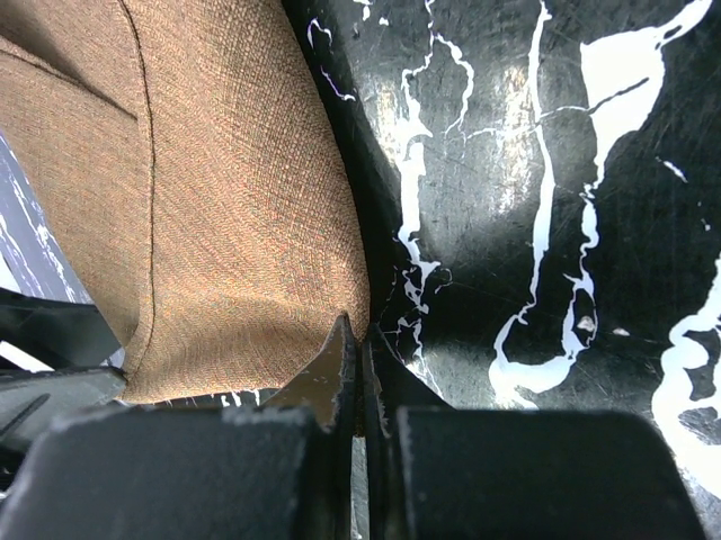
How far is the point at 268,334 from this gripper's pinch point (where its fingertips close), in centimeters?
3.9

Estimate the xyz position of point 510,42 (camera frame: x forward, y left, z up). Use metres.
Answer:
(0.087, -0.029, 0.046)

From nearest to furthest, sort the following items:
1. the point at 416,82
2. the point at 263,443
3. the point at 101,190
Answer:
1. the point at 263,443
2. the point at 416,82
3. the point at 101,190

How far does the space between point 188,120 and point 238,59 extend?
0.043m

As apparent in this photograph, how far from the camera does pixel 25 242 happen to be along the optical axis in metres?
0.439

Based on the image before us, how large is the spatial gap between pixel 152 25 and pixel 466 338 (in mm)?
141

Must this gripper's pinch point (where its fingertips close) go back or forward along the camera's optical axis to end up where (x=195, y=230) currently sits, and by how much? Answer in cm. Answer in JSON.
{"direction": "forward", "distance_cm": 2.7}

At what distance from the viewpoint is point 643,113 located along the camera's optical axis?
78mm

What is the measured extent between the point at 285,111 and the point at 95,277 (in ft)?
0.637

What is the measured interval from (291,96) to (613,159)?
80 millimetres

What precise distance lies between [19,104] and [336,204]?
8.18 inches

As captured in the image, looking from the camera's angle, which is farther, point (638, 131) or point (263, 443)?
point (638, 131)

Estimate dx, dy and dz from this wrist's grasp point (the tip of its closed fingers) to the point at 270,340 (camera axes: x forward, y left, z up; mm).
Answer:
(16, 33, -5)

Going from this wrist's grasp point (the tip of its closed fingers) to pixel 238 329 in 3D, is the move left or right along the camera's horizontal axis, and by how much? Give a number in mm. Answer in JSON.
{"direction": "left", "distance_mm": 50}

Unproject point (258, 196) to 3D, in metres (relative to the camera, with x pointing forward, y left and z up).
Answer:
(0.132, 0.032, 0.024)

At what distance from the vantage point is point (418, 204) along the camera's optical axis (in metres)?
0.117

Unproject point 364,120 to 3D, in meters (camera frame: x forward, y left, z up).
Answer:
(0.117, 0.000, 0.041)

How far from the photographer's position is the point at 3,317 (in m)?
0.262

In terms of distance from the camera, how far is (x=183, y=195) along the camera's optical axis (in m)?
0.173

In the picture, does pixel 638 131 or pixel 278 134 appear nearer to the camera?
pixel 638 131

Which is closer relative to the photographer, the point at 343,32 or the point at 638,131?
the point at 638,131

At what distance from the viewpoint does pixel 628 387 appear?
10.1 cm

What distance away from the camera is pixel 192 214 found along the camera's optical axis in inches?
6.83

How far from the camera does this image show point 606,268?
0.093 m

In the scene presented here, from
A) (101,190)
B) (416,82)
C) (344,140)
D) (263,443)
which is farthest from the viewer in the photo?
(101,190)

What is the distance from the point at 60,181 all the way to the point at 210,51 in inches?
6.58

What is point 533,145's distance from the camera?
0.092 meters
